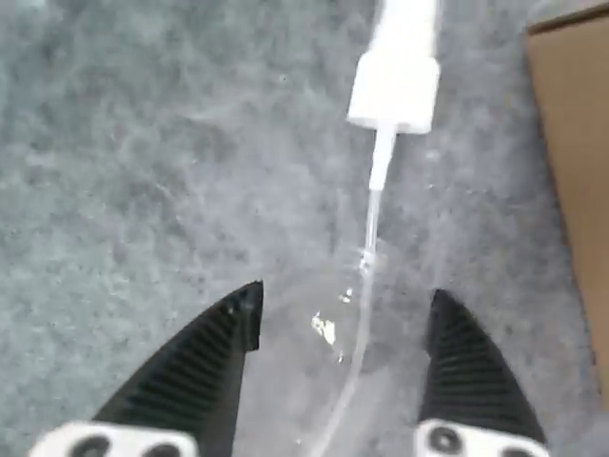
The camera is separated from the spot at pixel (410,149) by 136 millimeters.
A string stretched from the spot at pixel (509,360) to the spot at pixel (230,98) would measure 132 millimeters.
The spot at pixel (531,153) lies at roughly 139 millimeters from the camera.
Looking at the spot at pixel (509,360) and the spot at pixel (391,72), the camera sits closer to the spot at pixel (391,72).
